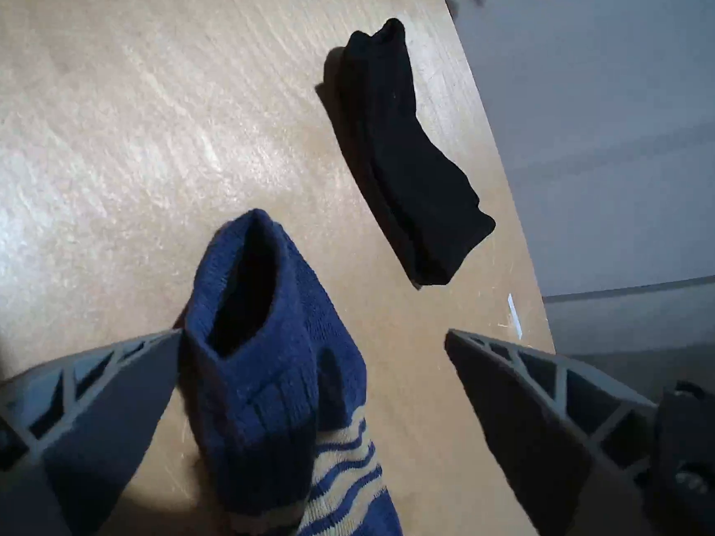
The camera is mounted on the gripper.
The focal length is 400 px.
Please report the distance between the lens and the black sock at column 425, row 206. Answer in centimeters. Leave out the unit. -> 22.5
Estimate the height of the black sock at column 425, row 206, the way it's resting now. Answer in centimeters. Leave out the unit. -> 3.1
